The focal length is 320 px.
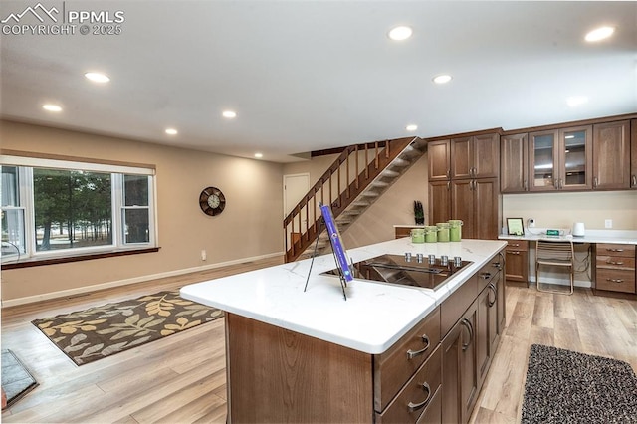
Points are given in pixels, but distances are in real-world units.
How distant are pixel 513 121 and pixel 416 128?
1.27 m

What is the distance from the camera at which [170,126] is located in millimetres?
4395

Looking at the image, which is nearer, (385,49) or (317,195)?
(385,49)

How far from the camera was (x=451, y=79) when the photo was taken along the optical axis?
2.87m

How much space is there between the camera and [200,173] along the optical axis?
614 centimetres

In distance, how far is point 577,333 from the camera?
3.01 meters

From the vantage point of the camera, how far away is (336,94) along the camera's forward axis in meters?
3.24

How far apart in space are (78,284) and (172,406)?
3609mm

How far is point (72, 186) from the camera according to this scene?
4.57m

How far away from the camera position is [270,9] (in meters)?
1.84

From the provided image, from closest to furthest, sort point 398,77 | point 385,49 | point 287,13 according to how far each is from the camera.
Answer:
point 287,13, point 385,49, point 398,77

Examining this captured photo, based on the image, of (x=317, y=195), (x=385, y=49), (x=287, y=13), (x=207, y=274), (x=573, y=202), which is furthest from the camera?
(x=317, y=195)

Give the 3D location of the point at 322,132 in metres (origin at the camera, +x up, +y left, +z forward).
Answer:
(1.22, -0.07, 4.91)

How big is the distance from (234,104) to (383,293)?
292 centimetres

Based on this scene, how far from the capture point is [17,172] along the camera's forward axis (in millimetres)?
4102

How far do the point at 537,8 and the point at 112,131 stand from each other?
5059 millimetres

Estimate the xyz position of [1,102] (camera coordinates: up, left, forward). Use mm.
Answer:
(1142, 3292, 3299)

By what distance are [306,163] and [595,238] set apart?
18.1 feet

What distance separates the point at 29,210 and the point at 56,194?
368 mm

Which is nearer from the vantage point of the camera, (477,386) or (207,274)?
(477,386)

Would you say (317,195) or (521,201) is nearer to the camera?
(521,201)

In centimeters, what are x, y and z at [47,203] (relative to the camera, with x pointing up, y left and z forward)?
(12, 370, 433)

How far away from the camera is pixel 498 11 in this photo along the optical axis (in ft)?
6.16
